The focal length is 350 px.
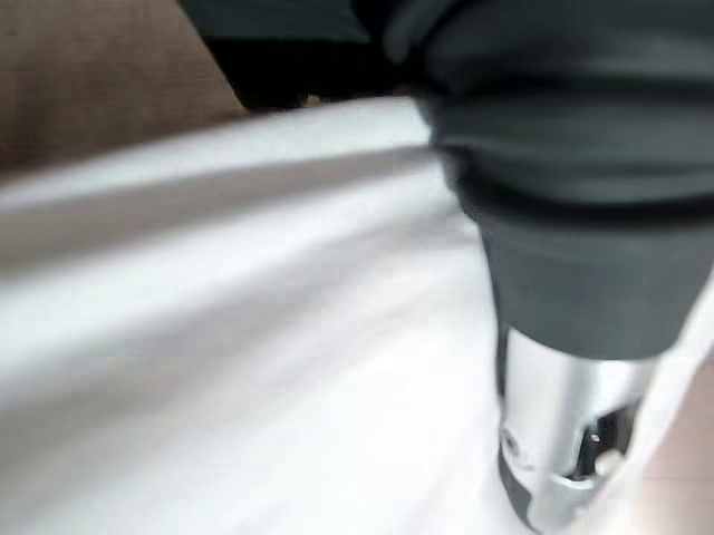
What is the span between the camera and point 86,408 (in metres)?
0.118

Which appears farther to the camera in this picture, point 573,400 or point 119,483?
point 573,400

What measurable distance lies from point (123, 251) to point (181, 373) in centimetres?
4.8

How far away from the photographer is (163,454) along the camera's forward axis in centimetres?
12.1

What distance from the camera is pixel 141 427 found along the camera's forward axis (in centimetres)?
12.1

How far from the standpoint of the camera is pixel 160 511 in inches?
4.59

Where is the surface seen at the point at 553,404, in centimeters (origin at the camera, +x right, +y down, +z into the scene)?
(8.9, 5.5, 16.6)

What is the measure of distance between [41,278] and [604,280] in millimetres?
195

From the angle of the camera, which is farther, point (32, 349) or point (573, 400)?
point (573, 400)

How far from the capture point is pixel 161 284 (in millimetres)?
129

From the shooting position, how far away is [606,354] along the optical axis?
0.148 m

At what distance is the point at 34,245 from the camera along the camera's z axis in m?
0.116

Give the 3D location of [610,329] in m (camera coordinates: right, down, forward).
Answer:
(0.099, 0.017, 0.142)

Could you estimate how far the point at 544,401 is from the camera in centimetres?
16.8

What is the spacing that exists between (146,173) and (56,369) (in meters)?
0.074
